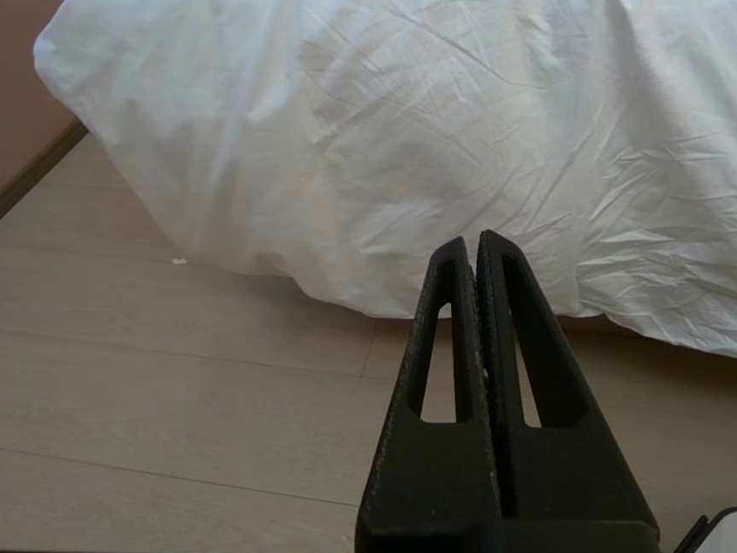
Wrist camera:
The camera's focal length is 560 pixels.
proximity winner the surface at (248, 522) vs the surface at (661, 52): The surface at (661, 52).
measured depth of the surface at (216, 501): 0.78 metres.
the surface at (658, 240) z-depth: 0.55 metres.
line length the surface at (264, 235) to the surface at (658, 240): 0.44 metres.
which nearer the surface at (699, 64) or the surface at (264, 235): The surface at (699, 64).
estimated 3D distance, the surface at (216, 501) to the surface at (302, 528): 0.13 metres.
